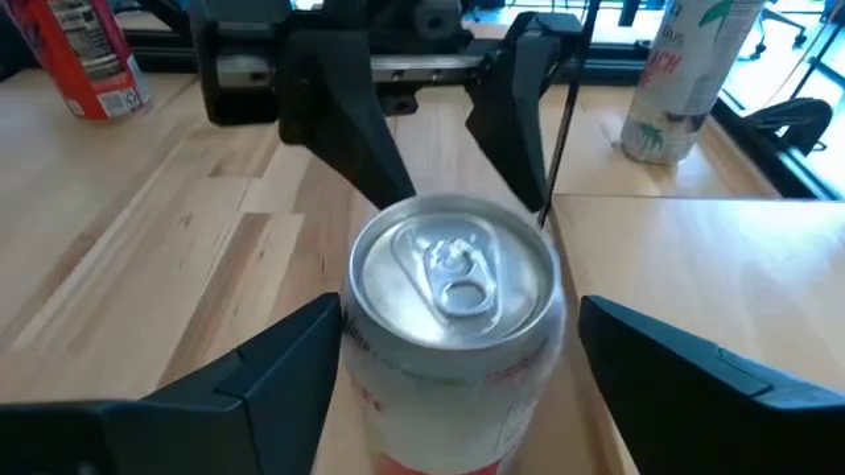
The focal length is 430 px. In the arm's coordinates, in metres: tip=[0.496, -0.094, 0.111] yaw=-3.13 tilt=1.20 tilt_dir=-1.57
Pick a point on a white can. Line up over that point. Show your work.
White can: pixel (705, 27)
Where the gripper would land: (471, 311)
Gap right in the image ~ 0.169 m
Gap up in the image ~ 0.234 m
Image right, in the arm's axes = (cos(yaw), sin(yaw)) = (cos(-3.13), sin(-3.13)) = (-1.000, -0.012)
Image up, in the arm's axes = (-sin(yaw), cos(yaw)) = (0.012, -1.000)
Move = gap right * image right + gap up * image up = 0.169 * (-1.000, -0.012) + 0.234 * (0.012, -1.000) = (-0.166, -0.236) m
Goal = tip + move = (0.496, -0.094) + (-0.166, -0.236) = (0.330, -0.330) m
Distance to move = sqrt((-0.166)**2 + (-0.236)**2) = 0.289 m
Lined up already (within 0.02 m)? 0.289 >= 0.02, so no
